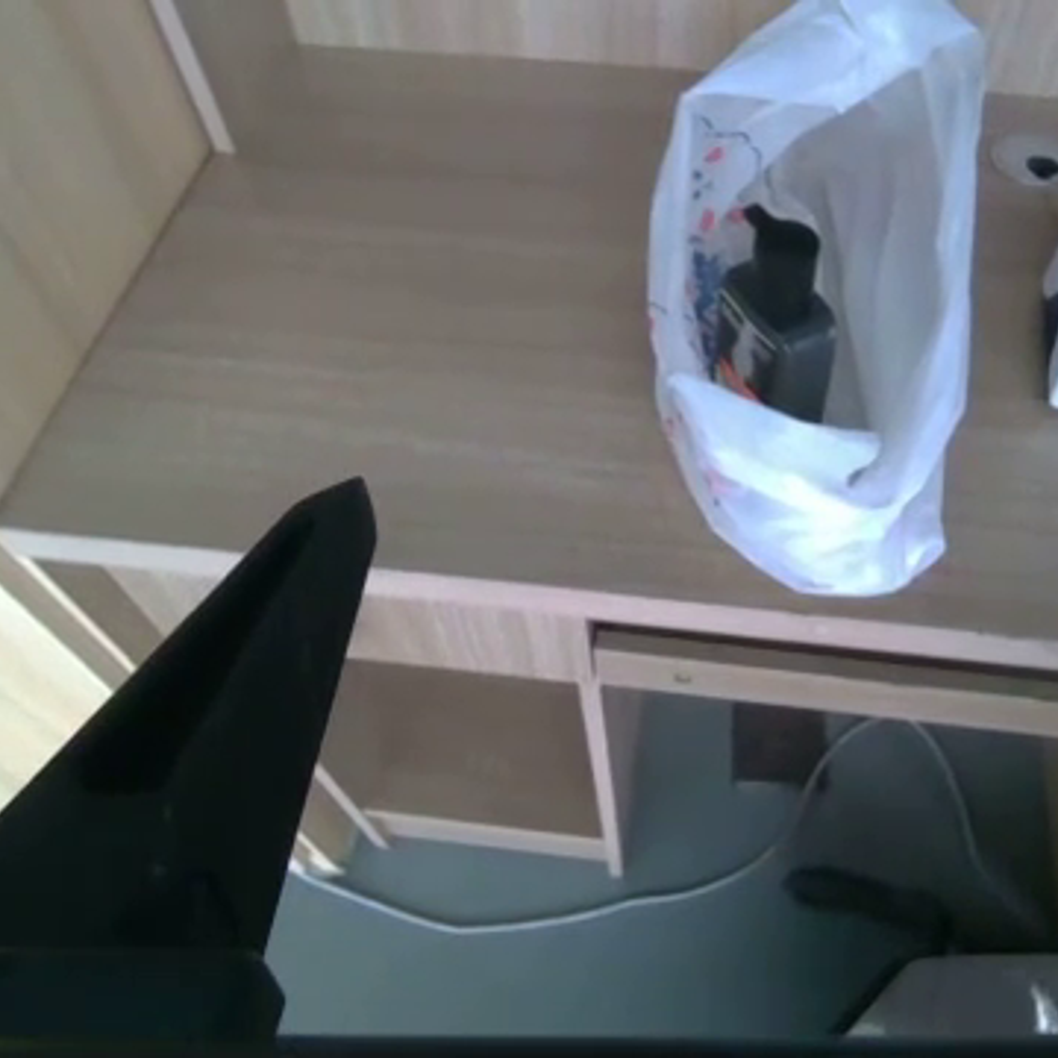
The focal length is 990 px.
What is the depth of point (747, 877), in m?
1.122
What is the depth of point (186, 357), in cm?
59.4
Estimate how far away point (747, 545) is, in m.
0.478
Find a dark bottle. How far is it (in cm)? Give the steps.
Pixel: (777, 318)
Edge pixels: (720, 305), (833, 321)
Apparent size = sqrt((833 - 720)**2 + (321 - 305)**2) = 114 px
Real size ~ 5.8 cm
Depth = focal length * real size / apparent size = 990 * 5.8 / 114 = 50.4 cm
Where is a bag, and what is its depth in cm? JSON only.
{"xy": [830, 127], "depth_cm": 62.8}
